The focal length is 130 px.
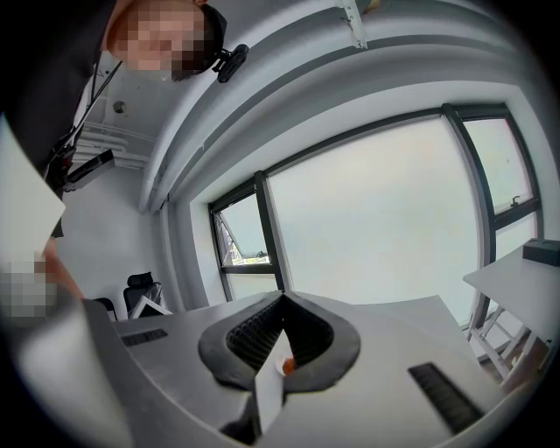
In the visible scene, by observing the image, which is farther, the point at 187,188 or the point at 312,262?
the point at 187,188

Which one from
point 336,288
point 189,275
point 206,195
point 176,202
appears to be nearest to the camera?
point 336,288

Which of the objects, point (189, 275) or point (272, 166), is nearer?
point (272, 166)

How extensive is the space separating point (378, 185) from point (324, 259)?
2.161ft

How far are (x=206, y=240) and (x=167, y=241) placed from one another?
0.741m

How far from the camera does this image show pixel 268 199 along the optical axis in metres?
1.146

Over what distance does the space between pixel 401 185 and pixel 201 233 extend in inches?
76.95

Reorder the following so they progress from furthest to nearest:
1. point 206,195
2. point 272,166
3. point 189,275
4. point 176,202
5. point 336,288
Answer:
point 176,202 > point 189,275 > point 206,195 > point 272,166 > point 336,288

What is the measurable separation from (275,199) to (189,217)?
109.5cm

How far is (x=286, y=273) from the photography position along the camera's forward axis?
1.115 metres

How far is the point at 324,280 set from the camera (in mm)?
980

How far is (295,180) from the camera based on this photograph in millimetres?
1060

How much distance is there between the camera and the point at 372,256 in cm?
79.2

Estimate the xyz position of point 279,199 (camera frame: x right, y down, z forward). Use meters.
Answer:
(-0.020, -0.221, 1.149)

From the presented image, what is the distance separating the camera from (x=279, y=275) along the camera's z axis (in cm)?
108.6

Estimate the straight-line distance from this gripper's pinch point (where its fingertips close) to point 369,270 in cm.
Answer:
97.2

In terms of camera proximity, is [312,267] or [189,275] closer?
[312,267]

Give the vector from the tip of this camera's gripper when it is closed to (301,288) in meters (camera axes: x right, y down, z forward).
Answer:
(0.179, 0.509, 0.980)

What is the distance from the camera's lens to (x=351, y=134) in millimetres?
751

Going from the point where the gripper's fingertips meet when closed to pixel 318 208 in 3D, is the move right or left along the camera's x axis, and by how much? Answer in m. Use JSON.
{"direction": "right", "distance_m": 0.287}

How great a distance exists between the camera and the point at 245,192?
1273mm

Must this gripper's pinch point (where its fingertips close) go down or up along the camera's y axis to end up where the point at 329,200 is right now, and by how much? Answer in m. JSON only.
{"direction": "up", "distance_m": 0.224}

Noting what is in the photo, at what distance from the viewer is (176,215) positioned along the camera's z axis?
1713 millimetres

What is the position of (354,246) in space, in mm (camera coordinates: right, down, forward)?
(511, 155, 853)

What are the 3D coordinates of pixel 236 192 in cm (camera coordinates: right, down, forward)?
(-47.7, -34.1, 133.9)

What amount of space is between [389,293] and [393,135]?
111.2cm

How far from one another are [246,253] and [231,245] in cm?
24.1
